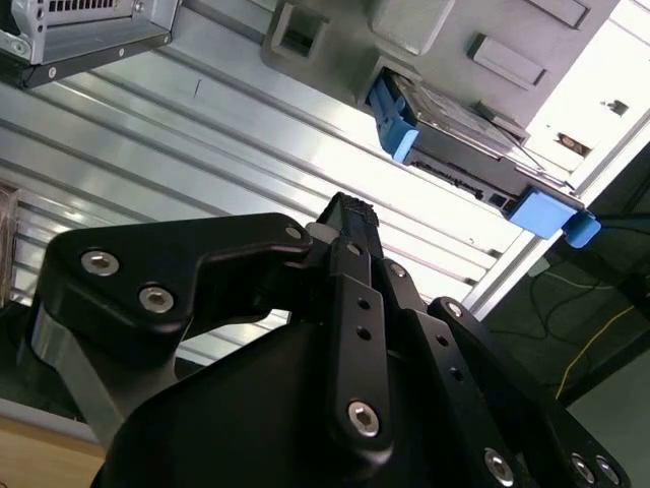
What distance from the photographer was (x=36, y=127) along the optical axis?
35.0 cm

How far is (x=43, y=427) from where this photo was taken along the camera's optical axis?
853 millimetres

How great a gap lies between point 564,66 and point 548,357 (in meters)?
1.600

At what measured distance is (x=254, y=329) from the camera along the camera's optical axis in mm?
468

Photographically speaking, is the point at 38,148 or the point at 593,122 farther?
the point at 38,148

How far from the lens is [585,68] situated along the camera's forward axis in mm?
309

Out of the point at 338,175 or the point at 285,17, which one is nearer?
the point at 285,17

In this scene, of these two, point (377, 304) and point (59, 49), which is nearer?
point (377, 304)

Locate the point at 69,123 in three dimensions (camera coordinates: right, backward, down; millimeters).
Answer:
(-221, -347, -103)

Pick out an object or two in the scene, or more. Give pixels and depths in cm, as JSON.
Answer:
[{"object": "disk", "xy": [456, 142], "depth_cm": 18.6}]

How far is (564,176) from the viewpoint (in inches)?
14.07

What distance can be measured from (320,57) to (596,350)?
69.53 inches

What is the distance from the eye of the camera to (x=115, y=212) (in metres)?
0.395

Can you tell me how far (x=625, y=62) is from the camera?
0.306 metres

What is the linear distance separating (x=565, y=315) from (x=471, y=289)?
1.301m

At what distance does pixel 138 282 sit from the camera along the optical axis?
0.235 feet

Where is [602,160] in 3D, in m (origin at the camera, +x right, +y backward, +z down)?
(0.244, -0.347, -0.071)
